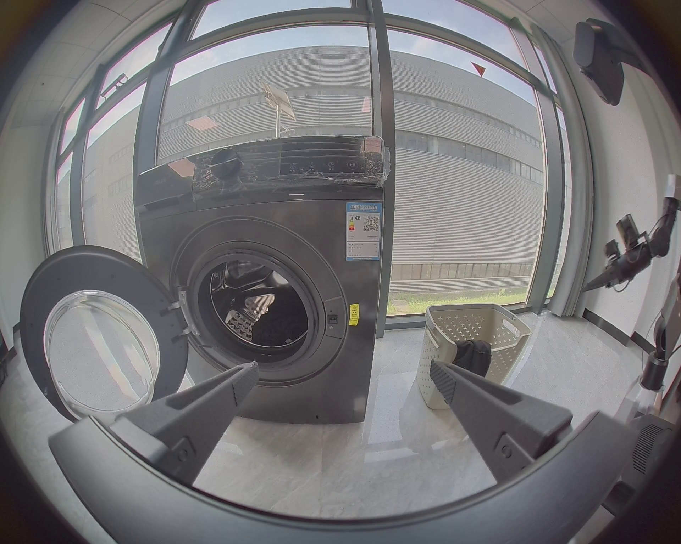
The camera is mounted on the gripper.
### The spot at pixel (197,187) or the spot at pixel (474,226): which one is farther away from the camera?
the spot at pixel (474,226)

### I wonder if the spot at pixel (422,170) is further away from the camera than the spot at pixel (188,165).
yes

### If you measured from the camera, would the spot at pixel (475,253) or the spot at pixel (389,226) be closer?
the spot at pixel (389,226)

### From this vantage point, how far off is the spot at pixel (319,299)?
39.5 centimeters

### Straight-line distance, the spot at pixel (389,226) to the spot at pixel (422,170)?
39.3 centimeters

### What's the spatial distance between the spot at pixel (475,253) and the spot at pixel (197,187)?
139.3 centimeters

### how far is it the spot at pixel (188,165) to the spot at pixel (474,226)
135.7 centimeters

